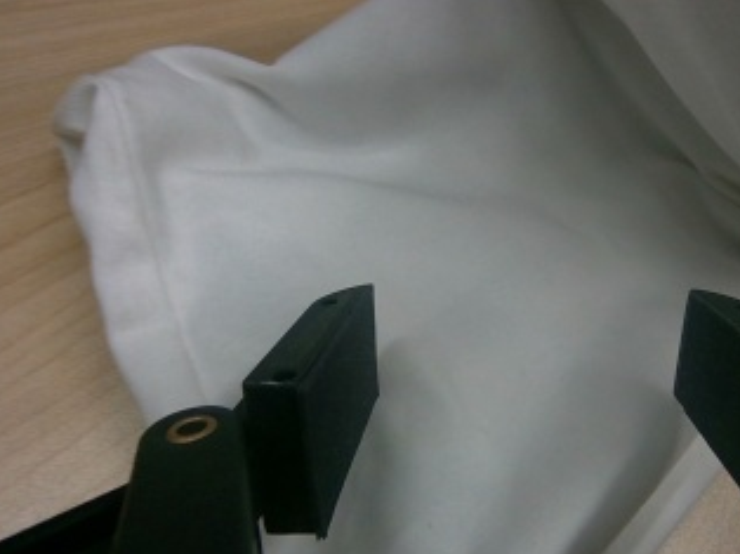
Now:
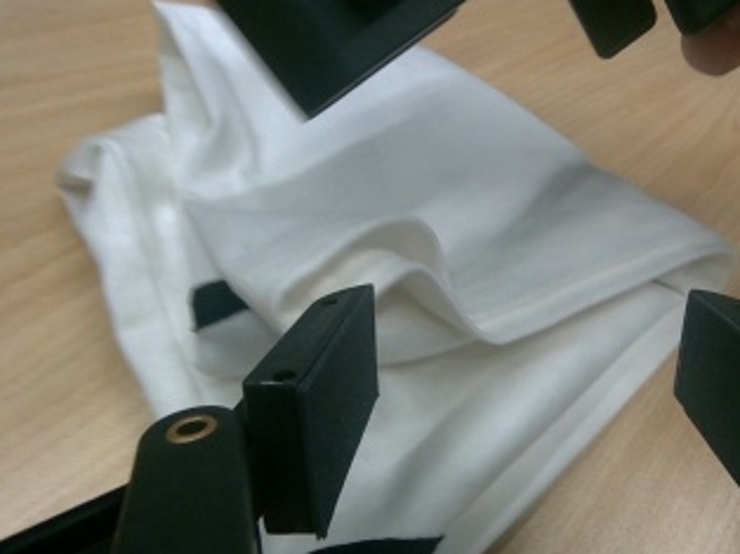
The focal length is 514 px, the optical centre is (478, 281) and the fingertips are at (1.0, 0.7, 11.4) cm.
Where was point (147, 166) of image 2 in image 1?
[155, 115]
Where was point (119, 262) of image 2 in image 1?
[110, 241]
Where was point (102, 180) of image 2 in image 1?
[95, 131]
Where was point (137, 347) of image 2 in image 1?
[131, 346]
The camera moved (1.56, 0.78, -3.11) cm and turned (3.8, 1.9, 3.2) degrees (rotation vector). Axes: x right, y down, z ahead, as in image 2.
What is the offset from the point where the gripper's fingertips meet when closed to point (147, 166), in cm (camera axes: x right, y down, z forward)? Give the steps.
Same point in image 1: (155, 115)
Lens distortion: small
Corrected for the turn = (155, 115) rotated by (-3.8, -1.9, -3.2) degrees = (129, 167)
Parallax in x = 129 - 147 = -18 px
Pixels from centre = 129 - 478 = -349 px
Depth = (focal length × move right - pixels from centre × move ahead) / parallax = (514 × 1.56 - (-349) × (-3.11)) / (-18) = (801.84 - 1085.39) / (-18) = -283.55 / (-18) = 15.8 cm
Right of the camera = (x - centre x) × depth / focal length = (147 - 478) × 15.8 / 514 = -10.2 cm
Down from the camera = (y - centre y) × depth / focal length = (166 - 281) × 15.8 / 514 = -3.5 cm
From the fingertips = (right, down, depth) - fingertips = (-10.2, -3.5, 15.8) - (1.0, 0.7, 11.4) = (-11.2, -4.2, 4.4) cm
Between the fingers? no
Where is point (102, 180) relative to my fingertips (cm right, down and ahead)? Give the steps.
Same point in image 1: (95, 131)
Lens distortion: small
Corrected for the turn = (95, 131) rotated by (-3.8, -1.9, -3.2) degrees = (67, 186)
Parallax in x = 67 - 102 = -35 px
Pixels from centre = 67 - 478 = -411 px
Depth = (focal length × move right - pixels from centre × move ahead) / parallax = (514 × 1.56 - (-411) × (-3.11)) / (-35) = (801.84 - 1278.21) / (-35) = -476.37 / (-35) = 13.6 cm
Right of the camera ≈ -10.1 cm
Down from the camera ≈ -2.7 cm
From the fingertips = (right, down, depth) - fingertips = (-10.1, -2.7, 13.6) - (1.0, 0.7, 11.4) = (-11.1, -3.4, 2.2) cm
Between the fingers? no
